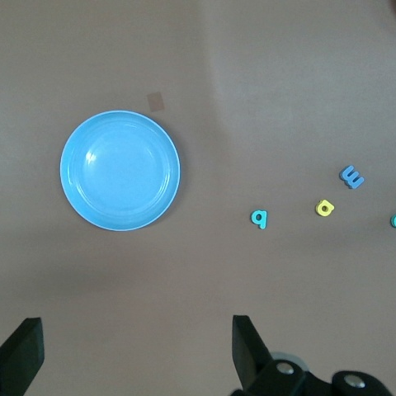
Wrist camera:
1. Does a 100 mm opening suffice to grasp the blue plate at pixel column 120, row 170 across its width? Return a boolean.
False
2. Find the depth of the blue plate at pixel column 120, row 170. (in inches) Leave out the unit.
21.4
